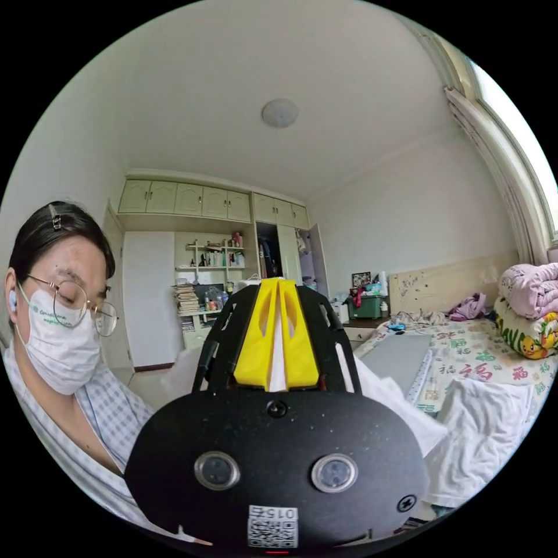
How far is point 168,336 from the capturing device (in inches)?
107.02

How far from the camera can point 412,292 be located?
7.055 ft

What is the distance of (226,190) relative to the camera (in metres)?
3.071

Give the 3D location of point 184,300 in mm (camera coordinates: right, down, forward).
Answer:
(-1478, 267, 2415)

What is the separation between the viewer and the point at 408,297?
86.51 inches

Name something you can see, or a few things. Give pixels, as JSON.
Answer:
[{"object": "white long sleeve", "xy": [278, 360]}, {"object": "bed", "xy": [482, 354]}]

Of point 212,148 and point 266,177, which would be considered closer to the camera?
point 212,148

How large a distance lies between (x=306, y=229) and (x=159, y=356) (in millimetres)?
4417

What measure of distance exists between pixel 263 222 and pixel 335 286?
2.106 meters

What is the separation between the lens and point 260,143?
7.143 ft

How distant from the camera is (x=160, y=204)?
2.308 metres

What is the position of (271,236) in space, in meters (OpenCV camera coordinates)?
(-0.118, -1.081, 3.691)

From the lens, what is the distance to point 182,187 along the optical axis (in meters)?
2.547

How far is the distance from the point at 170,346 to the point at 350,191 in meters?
4.971

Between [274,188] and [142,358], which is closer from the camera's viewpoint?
[142,358]

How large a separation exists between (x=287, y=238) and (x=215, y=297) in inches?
80.65

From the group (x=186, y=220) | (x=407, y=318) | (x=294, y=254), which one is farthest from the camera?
(x=294, y=254)

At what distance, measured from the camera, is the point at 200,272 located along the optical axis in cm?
316.1
